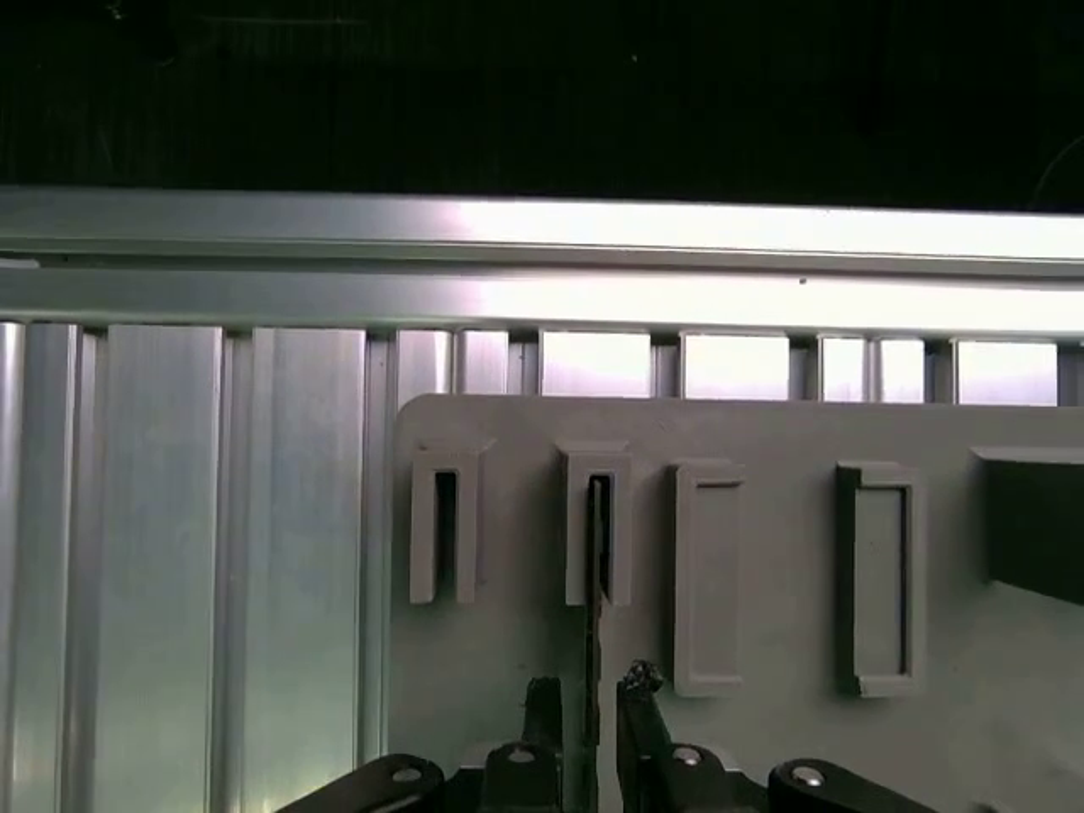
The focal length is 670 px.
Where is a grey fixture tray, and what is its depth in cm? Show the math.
Position in the image: (807, 554)
Opposite edges: (736, 758), (743, 403)
Apparent size = √((743 - 736)² + (758 - 403)²) = 355 px
True size ≈ 9.6 cm
Depth = focal length × true size / apparent size = 670 × 9.6 / 355 = 18.1 cm
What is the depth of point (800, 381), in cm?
19.2
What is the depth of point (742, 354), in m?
0.188
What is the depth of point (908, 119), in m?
1.016
